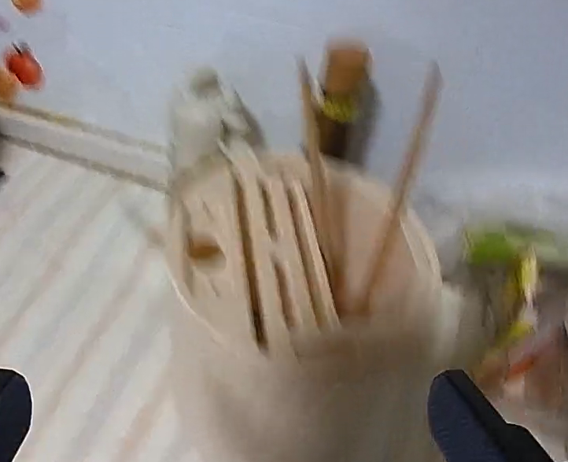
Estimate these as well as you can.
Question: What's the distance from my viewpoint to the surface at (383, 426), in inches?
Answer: 15.2 in.

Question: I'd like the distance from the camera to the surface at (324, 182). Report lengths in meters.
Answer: 0.280 m.

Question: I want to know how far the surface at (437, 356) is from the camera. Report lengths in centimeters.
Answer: 44.0 cm.

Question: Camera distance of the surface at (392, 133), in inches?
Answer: 16.1 in.

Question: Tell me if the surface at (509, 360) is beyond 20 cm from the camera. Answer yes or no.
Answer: Yes.

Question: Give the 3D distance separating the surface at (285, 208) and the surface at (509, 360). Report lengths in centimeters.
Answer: 23.9 cm.

